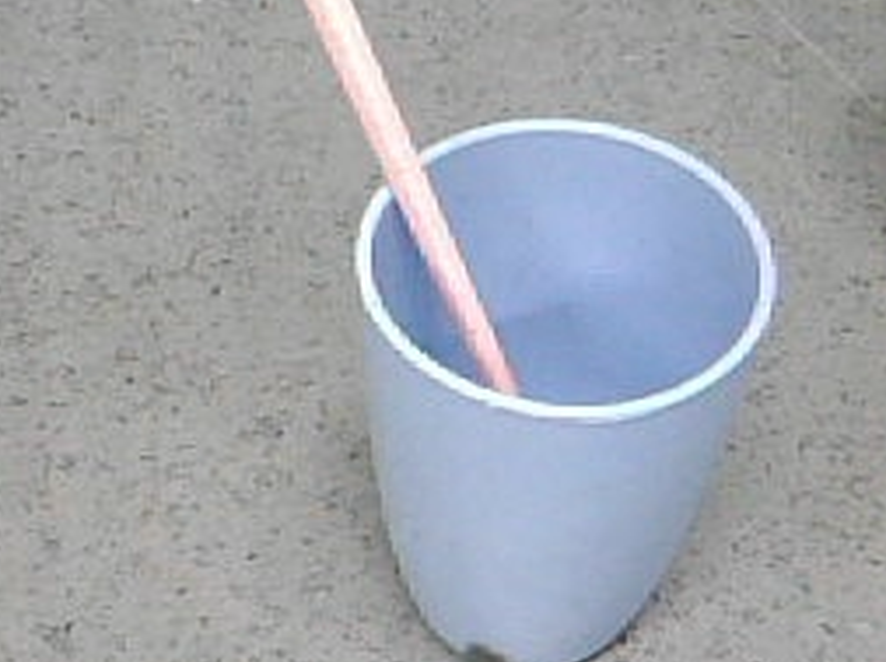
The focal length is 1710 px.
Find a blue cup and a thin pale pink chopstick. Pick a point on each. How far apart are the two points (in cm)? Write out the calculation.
Blue cup: at (541, 513), depth ~ 32.1 cm
Thin pale pink chopstick: at (425, 225), depth ~ 32.6 cm
Offset in the image plane ~ 5.9 cm
Depth offset = 32.6 - 32.1 = 0.5 cm
Straight-line distance = sqrt(offset in the image plane**2 + depth offset**2) = sqrt(5.9**2 + 0.5**2) = 5.9 cm
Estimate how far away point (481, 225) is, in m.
0.35
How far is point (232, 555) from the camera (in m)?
0.41
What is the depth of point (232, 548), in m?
0.41
